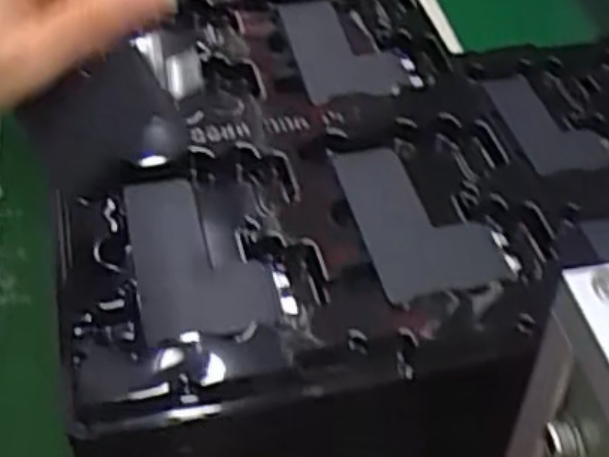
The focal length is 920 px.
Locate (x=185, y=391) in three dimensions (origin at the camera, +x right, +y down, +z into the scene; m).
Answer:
(-0.044, 0.060, 0.337)

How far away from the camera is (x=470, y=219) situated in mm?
412

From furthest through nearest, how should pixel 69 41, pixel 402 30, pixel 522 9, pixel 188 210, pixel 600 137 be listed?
1. pixel 522 9
2. pixel 600 137
3. pixel 402 30
4. pixel 188 210
5. pixel 69 41

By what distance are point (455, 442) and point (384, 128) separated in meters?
0.163

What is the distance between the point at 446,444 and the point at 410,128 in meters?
0.160

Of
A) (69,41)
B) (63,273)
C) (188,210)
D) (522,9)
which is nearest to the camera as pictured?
(69,41)

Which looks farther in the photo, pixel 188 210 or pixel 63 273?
pixel 188 210

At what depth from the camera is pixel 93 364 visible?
34.6cm

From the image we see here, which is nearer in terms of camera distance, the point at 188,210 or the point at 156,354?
the point at 156,354

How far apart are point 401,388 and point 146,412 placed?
0.098 meters

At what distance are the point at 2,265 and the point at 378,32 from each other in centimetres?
25.2

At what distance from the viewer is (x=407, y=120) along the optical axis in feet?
1.474

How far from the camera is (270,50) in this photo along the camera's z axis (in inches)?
19.26

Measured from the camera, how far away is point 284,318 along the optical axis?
36.9 centimetres

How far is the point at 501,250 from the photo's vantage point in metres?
0.393

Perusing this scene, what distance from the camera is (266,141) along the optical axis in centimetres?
44.1

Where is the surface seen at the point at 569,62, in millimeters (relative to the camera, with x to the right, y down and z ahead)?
(185, -116, 637)

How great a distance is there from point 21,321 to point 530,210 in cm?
27.3

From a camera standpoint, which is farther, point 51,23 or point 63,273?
point 63,273

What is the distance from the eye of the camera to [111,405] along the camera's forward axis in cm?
33.2

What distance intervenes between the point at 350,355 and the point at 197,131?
0.471 ft

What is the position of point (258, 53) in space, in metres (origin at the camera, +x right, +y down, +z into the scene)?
(-0.024, -0.094, 0.491)

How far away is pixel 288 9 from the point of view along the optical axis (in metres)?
0.537
